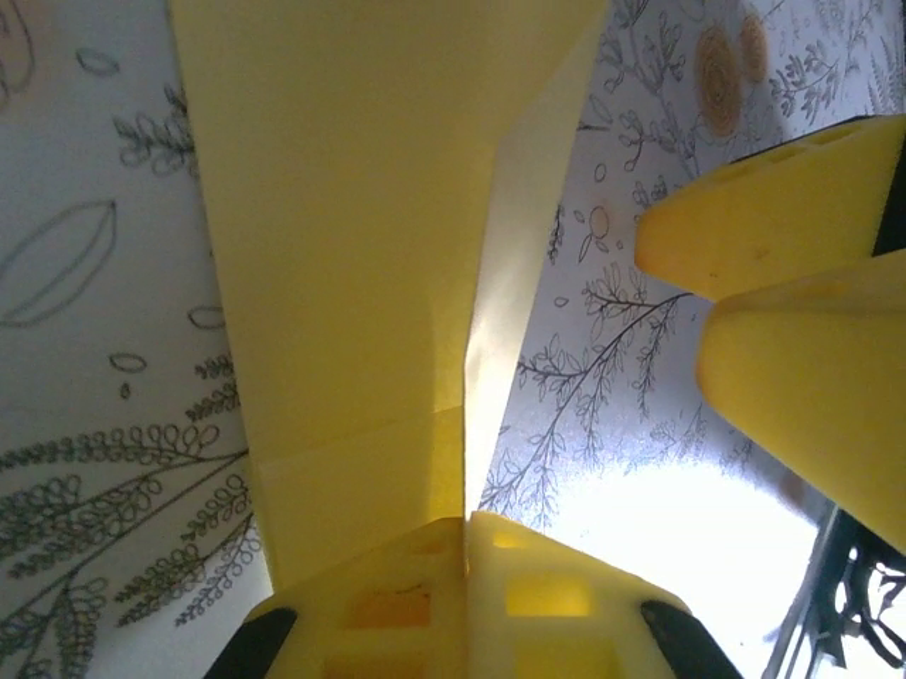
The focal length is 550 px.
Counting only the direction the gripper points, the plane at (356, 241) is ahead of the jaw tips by 2.9 cm.
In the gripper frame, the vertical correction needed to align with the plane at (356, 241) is 4.4 cm up.
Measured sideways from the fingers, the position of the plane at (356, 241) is 2.0 cm left.
